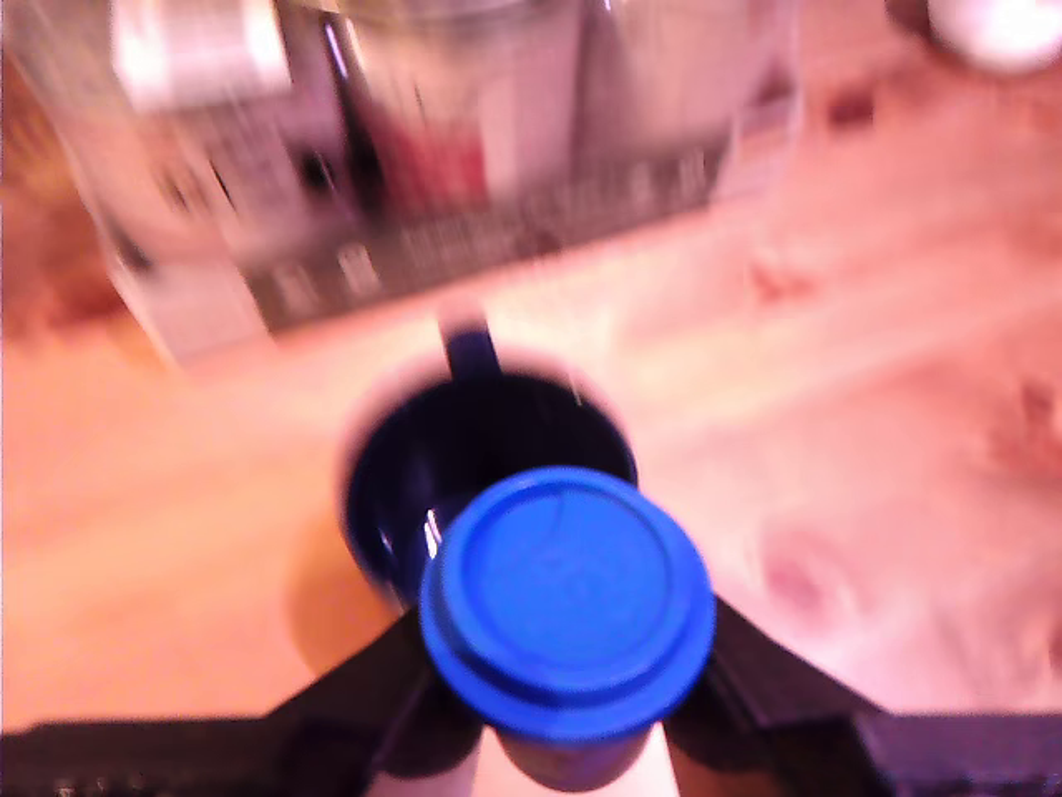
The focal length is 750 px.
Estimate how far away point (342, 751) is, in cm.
6.7
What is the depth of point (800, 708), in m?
0.08
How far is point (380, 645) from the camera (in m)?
0.10
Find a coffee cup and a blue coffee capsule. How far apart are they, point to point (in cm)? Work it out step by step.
Coffee cup: at (414, 484), depth ≈ 26.3 cm
Blue coffee capsule: at (565, 601), depth ≈ 8.2 cm
Gap across the image ≈ 4.5 cm
Depth gap = 26.3 - 8.2 = 18.1 cm
Total distance = √(gap across the image² + depth gap²) = √(4.5² + 18.1²) = 18.7 cm
